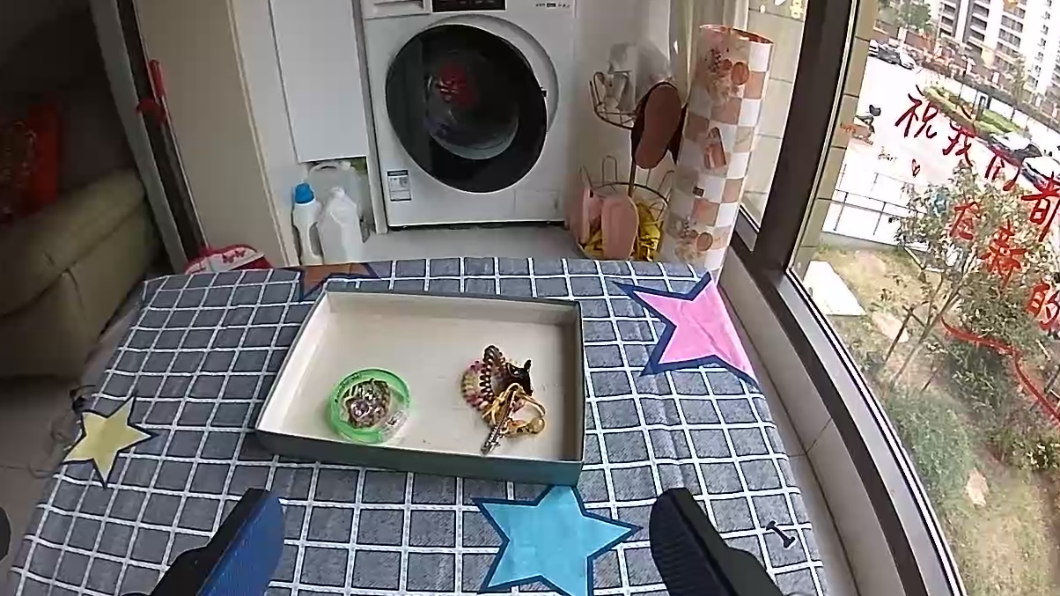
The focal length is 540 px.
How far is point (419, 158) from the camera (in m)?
1.53
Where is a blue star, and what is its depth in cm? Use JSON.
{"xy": [555, 541], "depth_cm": 41.0}
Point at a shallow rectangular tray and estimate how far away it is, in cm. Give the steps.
Pixel: (427, 338)
Opposite edges: (278, 373), (584, 393)
Size in the image = sqrt((584 - 278)**2 + (393 - 373)**2) = 307 px
True size ~ 30.3 cm
Distance from the camera = focal length * true size / size in the image = 540 * 30.3 / 307 = 53.3 cm
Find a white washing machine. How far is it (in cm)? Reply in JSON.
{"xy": [471, 48], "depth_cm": 121.9}
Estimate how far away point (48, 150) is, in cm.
123.6
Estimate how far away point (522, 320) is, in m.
0.59
